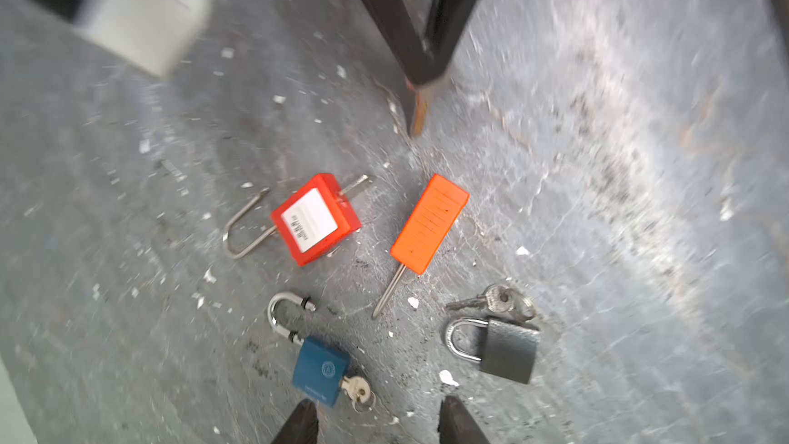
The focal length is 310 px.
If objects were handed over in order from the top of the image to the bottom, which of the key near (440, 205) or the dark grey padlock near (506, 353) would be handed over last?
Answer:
The dark grey padlock
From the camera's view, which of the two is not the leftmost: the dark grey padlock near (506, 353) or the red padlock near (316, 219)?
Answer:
The dark grey padlock
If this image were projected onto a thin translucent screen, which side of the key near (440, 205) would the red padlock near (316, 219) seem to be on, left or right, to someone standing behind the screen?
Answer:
Right
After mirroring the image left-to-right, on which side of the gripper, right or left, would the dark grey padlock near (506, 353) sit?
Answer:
Left
